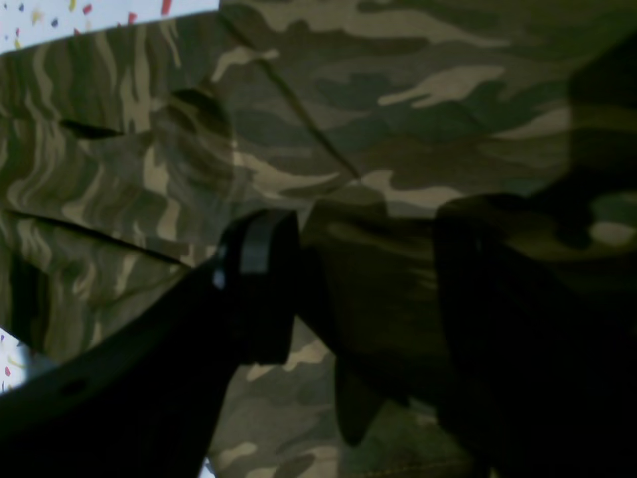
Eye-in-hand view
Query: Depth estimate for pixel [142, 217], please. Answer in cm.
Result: about 19 cm
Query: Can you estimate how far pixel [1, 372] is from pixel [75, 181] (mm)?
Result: about 231 mm
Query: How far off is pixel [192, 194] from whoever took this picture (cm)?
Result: about 17 cm
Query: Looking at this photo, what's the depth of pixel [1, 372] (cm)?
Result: about 34 cm
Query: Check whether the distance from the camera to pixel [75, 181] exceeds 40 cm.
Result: nope
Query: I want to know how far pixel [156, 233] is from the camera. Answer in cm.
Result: about 18 cm
